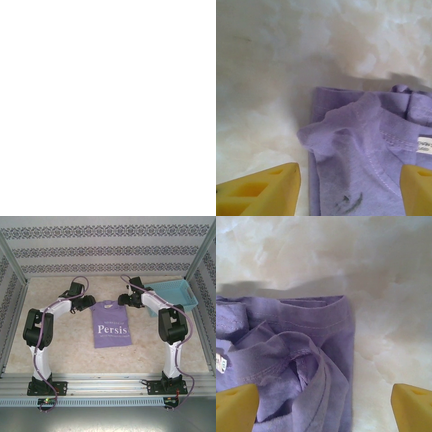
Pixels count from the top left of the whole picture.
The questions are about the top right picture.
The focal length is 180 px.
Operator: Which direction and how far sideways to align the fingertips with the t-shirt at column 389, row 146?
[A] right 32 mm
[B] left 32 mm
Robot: A
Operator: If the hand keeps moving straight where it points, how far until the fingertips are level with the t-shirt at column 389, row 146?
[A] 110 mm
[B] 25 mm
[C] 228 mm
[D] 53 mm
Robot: D
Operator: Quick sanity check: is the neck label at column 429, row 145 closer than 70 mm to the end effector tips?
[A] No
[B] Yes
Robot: A
